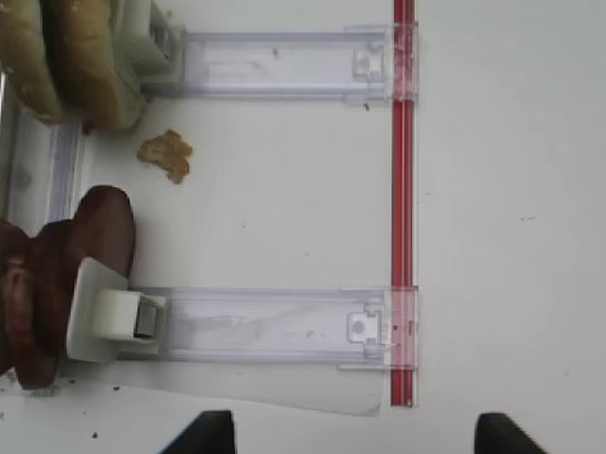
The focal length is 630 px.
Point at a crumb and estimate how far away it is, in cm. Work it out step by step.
Location: (166, 150)
Edges: (148, 140), (189, 167)
Span in the image = sqrt((189 - 148)^2 + (167 - 140)^2) = 49 px
Actual span ≈ 2.4 cm
Distance from the camera = focal length * actual span / span in the image = 630 * 2.4 / 49 = 30.9 cm
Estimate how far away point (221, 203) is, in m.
0.30
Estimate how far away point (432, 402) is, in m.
0.28
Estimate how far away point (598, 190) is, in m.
0.30
